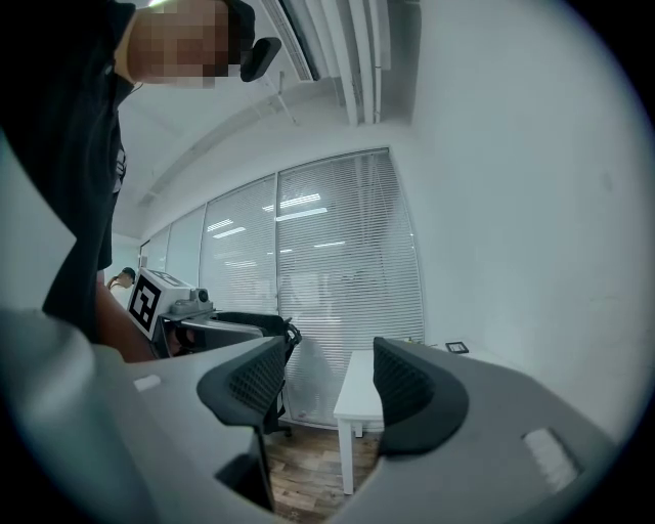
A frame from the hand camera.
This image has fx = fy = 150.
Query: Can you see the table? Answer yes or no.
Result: yes
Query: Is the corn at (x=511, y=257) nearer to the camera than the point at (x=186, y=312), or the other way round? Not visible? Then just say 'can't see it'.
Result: can't see it
